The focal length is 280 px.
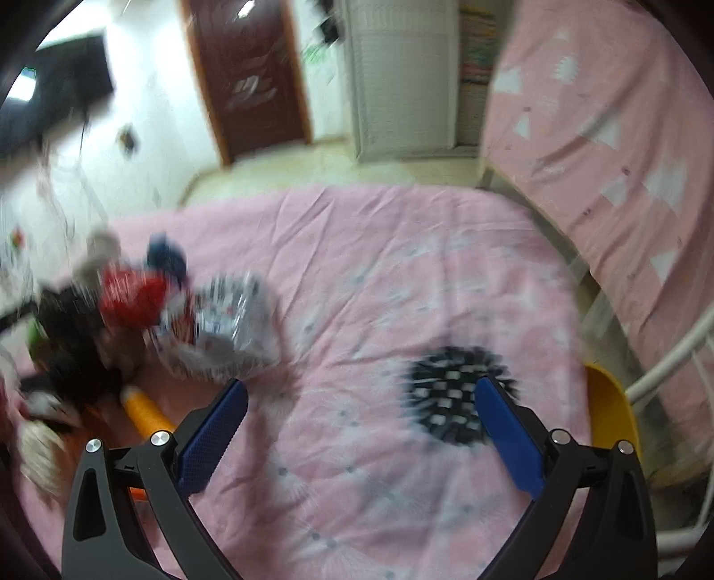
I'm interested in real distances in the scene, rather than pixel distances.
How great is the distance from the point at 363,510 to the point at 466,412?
0.191ft

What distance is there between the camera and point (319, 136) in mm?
2146

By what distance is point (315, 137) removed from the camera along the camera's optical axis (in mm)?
2137

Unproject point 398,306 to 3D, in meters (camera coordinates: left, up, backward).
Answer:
(-0.020, -0.001, -0.139)

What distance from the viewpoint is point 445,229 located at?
0.172 metres

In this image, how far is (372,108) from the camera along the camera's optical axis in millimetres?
1515

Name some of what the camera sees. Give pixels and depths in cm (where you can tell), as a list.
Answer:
- orange spool (143,413): 9.2 cm
- pink bedsheet (357,268): 15.6 cm
- yellow chair seat (612,411)

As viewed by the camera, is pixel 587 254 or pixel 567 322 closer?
pixel 567 322

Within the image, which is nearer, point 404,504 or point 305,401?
point 404,504

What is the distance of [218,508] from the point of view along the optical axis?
0.080 meters

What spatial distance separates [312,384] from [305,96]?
247.4cm

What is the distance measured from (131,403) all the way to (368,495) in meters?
0.119

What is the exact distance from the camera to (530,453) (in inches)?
2.39

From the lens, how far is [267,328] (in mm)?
119

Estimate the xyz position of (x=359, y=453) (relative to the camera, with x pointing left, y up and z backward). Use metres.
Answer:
(0.000, -0.058, -0.097)

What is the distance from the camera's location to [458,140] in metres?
1.814

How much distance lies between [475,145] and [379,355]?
2388mm
